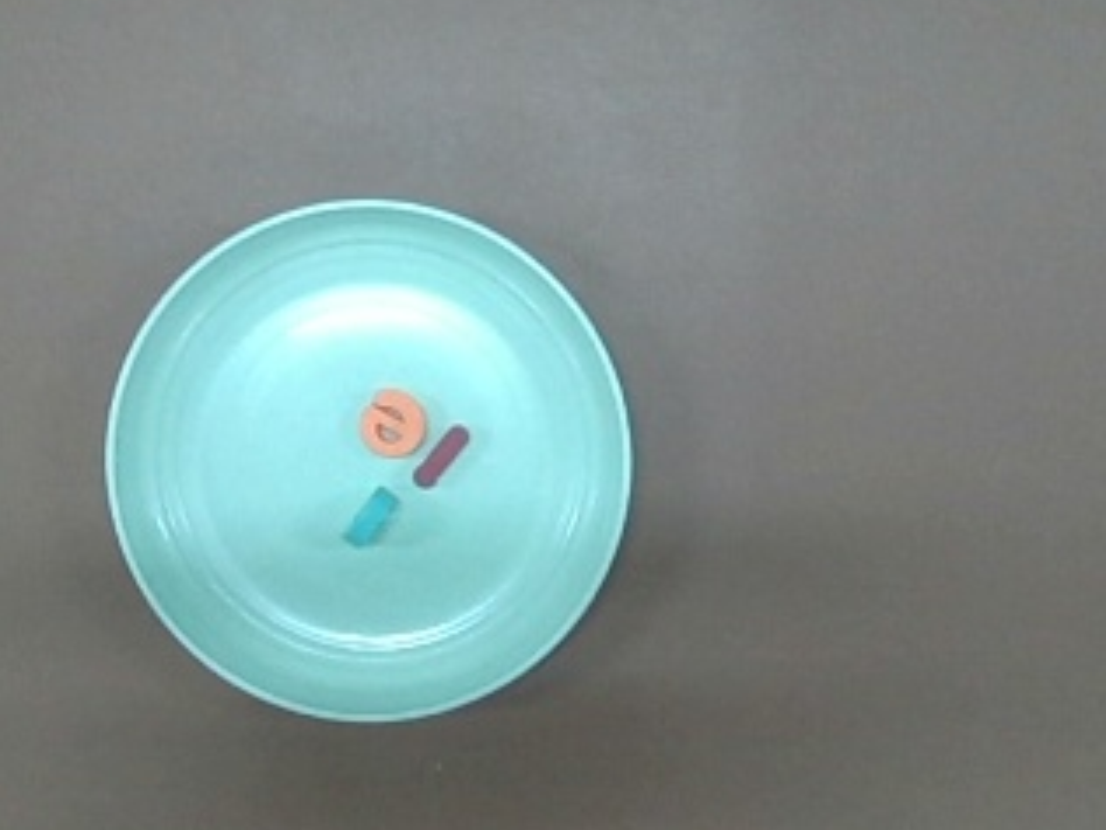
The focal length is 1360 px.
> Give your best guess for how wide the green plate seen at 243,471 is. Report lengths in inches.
For the green plate seen at 243,471, the width is 7.7 inches.
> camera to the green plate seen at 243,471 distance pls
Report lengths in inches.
The estimated depth of the green plate seen at 243,471 from the camera is 21.0 inches.
